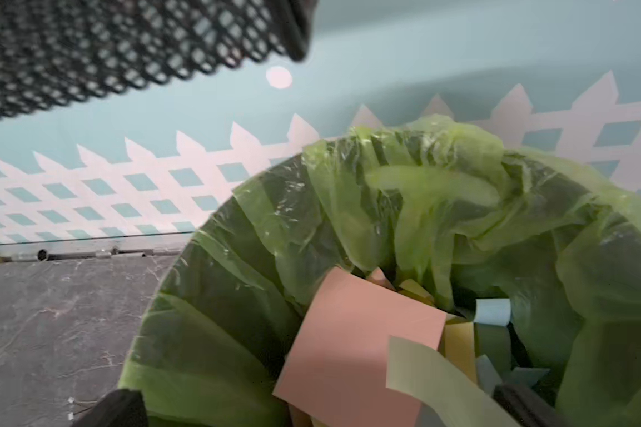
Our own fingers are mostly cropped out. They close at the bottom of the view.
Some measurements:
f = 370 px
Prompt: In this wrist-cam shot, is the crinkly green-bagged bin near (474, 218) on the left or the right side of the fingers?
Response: right

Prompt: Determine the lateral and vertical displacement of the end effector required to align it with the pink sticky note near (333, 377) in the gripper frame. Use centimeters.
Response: 0.8 to the right, 8.5 down

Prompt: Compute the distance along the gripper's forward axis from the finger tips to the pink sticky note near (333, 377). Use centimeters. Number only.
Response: 8.3

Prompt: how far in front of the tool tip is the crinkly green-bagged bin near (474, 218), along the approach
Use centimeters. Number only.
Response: 9.2

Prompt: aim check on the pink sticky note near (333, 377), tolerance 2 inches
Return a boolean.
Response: False

